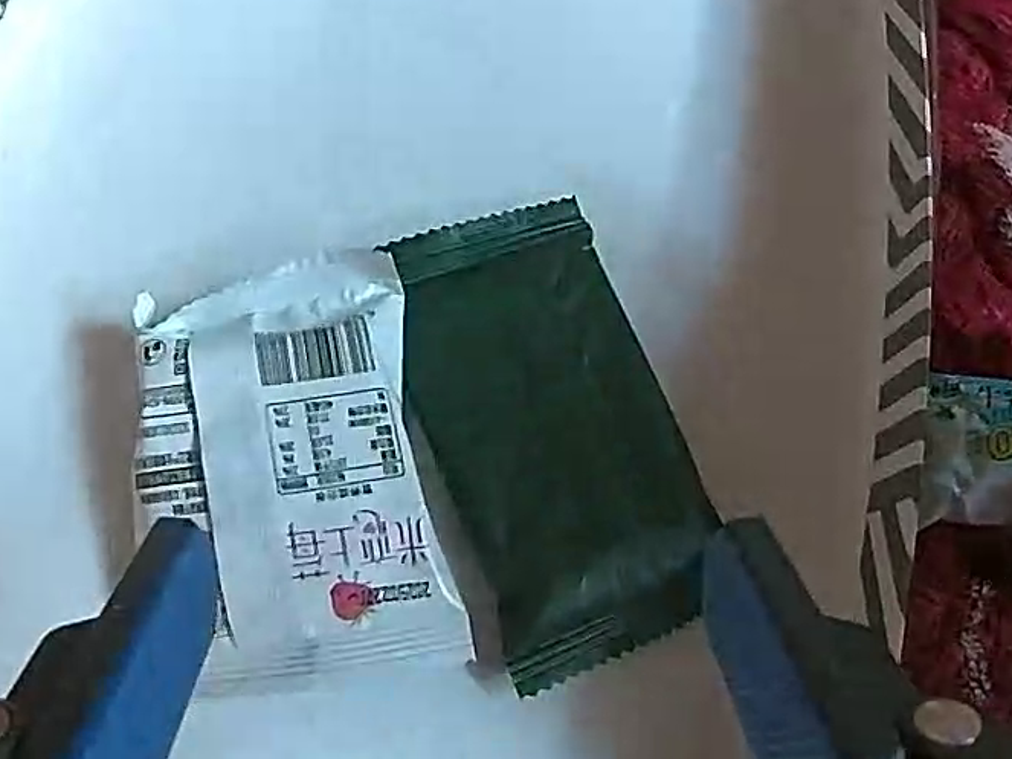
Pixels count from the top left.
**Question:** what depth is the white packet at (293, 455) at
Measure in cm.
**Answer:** I'd say 16.9 cm.

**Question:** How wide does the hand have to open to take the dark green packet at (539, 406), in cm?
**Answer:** 4.8 cm

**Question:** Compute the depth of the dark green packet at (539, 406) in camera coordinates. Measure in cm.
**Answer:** Estimated at 18.8 cm.

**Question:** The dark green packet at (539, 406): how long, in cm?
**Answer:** close to 9.6 cm

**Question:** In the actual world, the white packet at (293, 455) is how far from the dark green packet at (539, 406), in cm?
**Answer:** Straight line: 5.1 cm.

